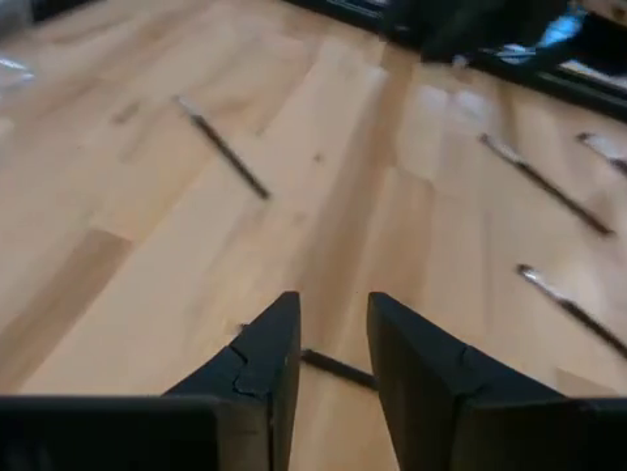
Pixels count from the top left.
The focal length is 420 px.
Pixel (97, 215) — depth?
25.9 centimetres
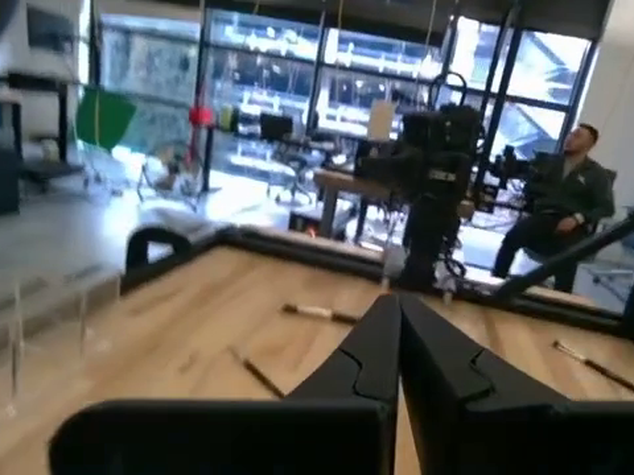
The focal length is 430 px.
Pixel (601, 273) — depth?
340.7 centimetres
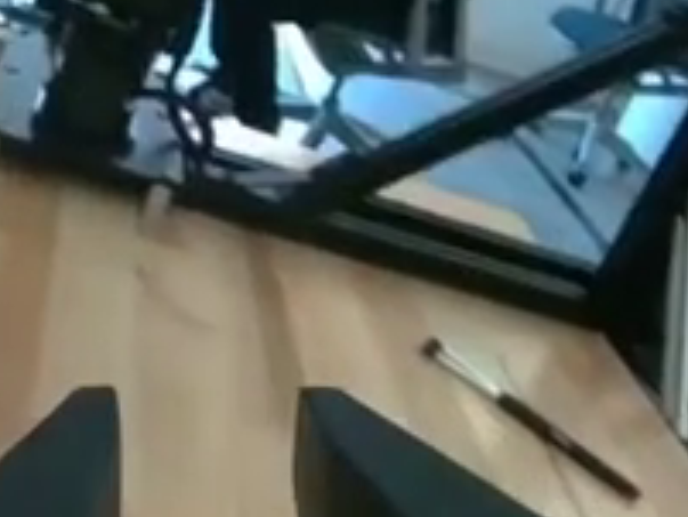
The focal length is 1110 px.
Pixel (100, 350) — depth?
49.6 centimetres
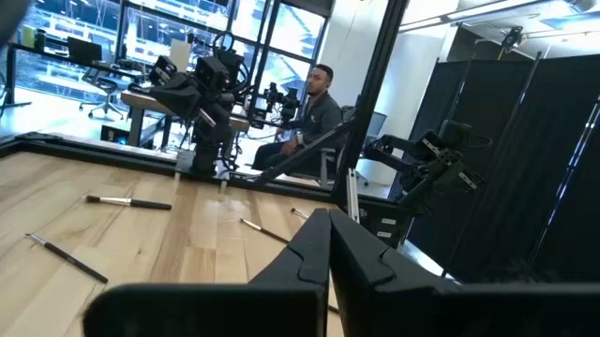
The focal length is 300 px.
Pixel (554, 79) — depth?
191.6 centimetres
